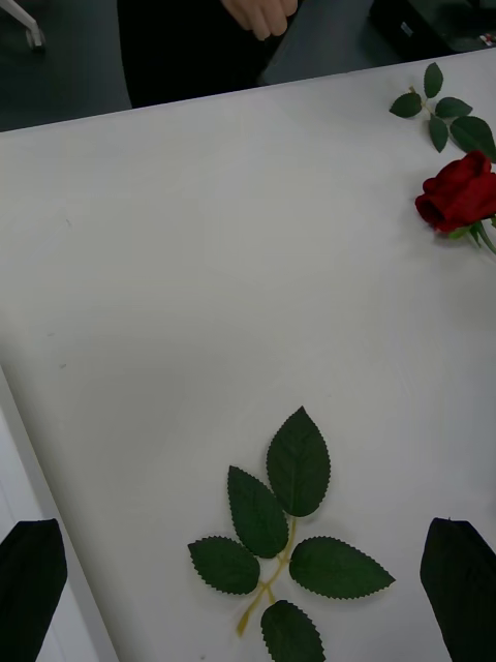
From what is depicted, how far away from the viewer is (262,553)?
9.88 inches

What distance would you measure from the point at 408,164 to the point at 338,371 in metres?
0.29

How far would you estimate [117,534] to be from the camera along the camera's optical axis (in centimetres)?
24.1

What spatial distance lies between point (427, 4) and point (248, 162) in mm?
2304

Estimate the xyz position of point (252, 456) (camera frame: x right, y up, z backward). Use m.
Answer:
(0.005, -0.087, -0.281)

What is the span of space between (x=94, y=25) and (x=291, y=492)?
190.1 centimetres

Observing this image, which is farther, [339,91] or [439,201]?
[339,91]

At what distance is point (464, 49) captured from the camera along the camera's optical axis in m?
1.87

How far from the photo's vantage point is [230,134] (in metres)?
0.41

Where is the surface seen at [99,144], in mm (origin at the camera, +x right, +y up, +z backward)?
(-131, 168, -362)

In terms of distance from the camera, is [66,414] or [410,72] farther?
[410,72]

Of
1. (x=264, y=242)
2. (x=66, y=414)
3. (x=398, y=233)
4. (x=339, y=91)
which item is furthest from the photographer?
(x=339, y=91)

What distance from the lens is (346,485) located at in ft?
0.95

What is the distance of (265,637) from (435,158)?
1.662 ft

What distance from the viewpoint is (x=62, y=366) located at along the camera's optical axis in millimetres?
274

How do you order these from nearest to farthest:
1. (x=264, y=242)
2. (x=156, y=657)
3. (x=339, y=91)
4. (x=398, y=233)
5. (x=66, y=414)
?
1. (x=156, y=657)
2. (x=66, y=414)
3. (x=264, y=242)
4. (x=398, y=233)
5. (x=339, y=91)

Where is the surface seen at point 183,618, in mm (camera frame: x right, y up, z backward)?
(-36, -166, -232)

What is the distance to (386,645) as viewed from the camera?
9.91 inches

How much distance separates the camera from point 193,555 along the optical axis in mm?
245

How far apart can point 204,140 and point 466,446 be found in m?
0.36

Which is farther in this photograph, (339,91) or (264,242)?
(339,91)

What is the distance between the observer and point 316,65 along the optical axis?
1.84 m

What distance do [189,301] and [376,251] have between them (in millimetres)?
193
